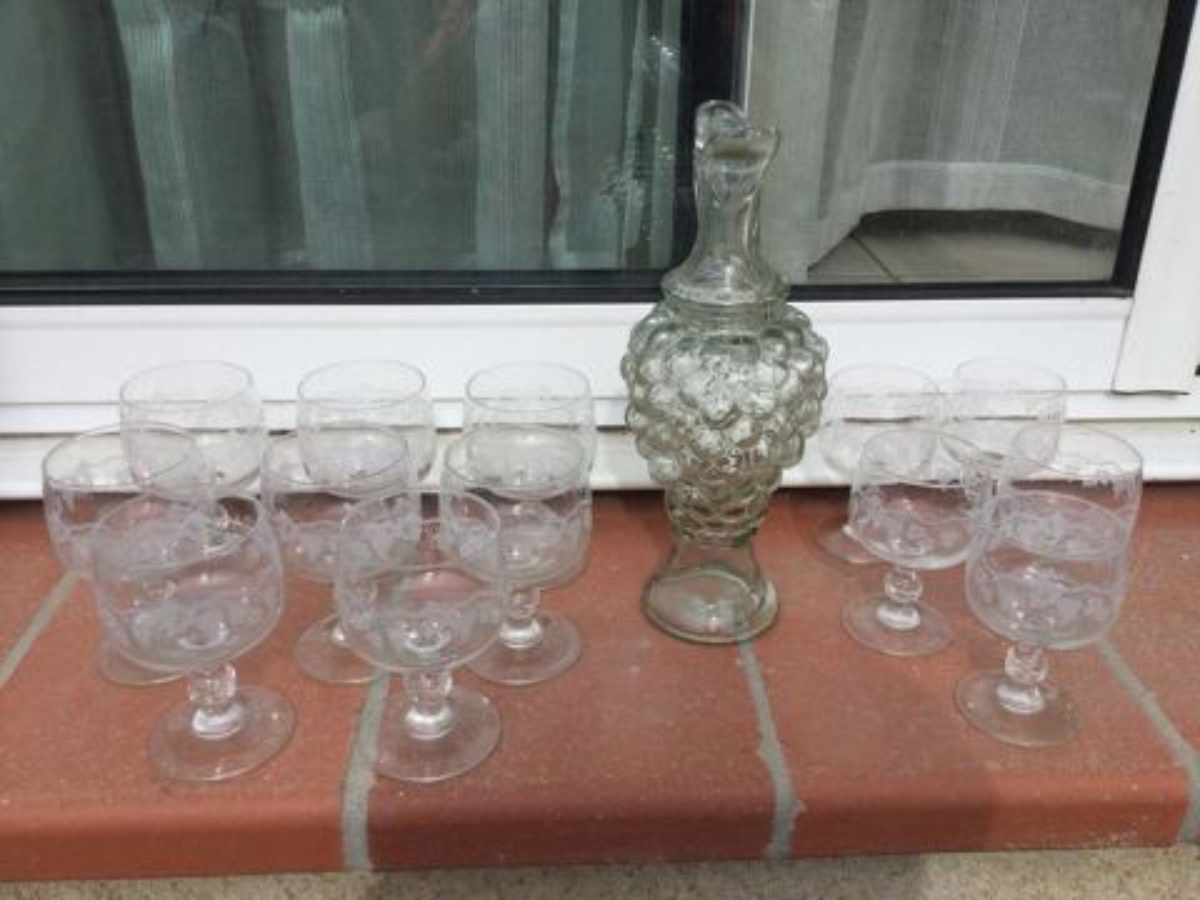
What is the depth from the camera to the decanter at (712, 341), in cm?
62.7
